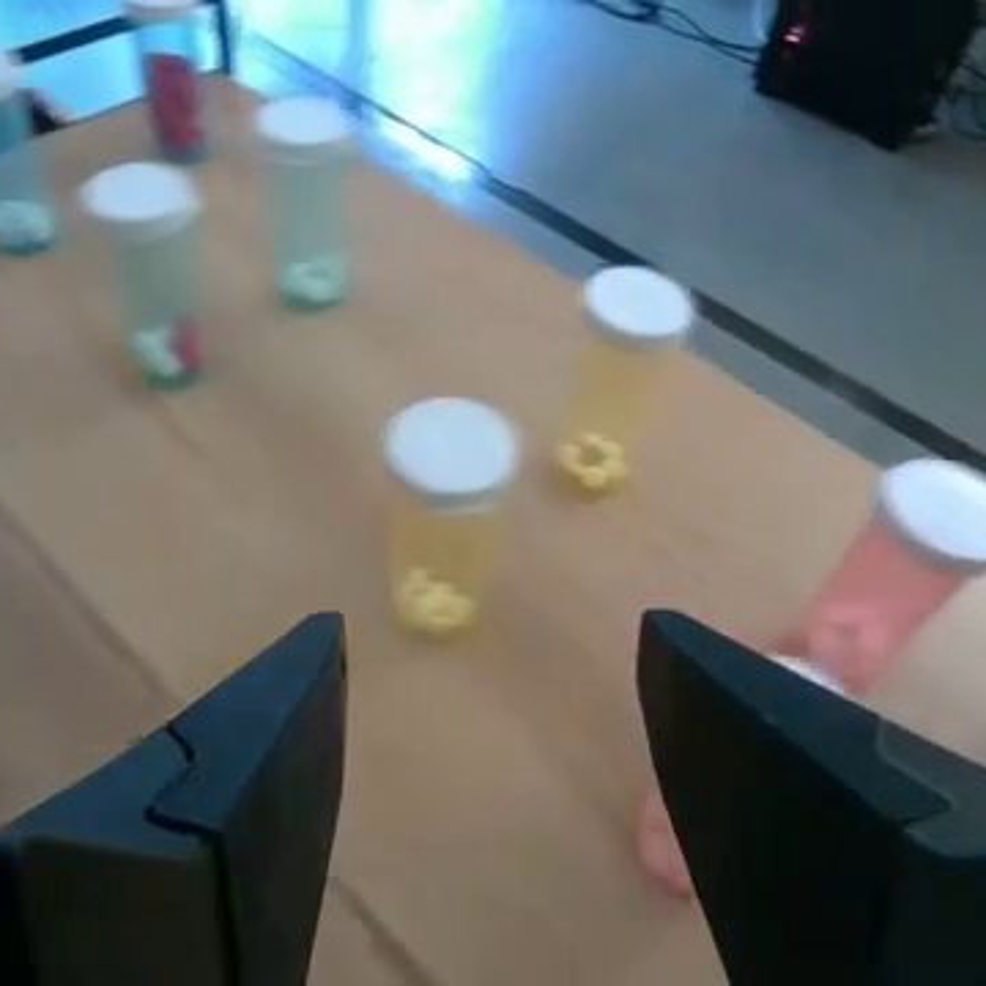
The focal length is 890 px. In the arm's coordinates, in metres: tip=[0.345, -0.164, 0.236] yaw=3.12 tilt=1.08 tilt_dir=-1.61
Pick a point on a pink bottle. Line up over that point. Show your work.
Pink bottle: at (938, 535)
Spot straight below the gripper: (455, 900)
Gap right in the image: about 0.092 m
Gap up in the image: about 0.050 m
Image right, in the arm's axes = (cos(yaw), sin(yaw)) = (cos(3.12), sin(3.12)) = (-1.000, 0.022)
Image up, in the arm's axes = (-sin(yaw), cos(yaw)) = (-0.022, -1.000)
Move = gap right * image right + gap up * image up = 0.092 * (-1.000, 0.022) + 0.050 * (-0.022, -1.000) = (-0.093, -0.048) m
New position = tip + move = (0.345, -0.164) + (-0.093, -0.048) = (0.252, -0.212) m
Length of the move = sqrt((-0.093)^2 + (-0.048)^2) = 0.105 m
Lined up to begin with (within 0.02 m)? 0.105 >= 0.02, so no
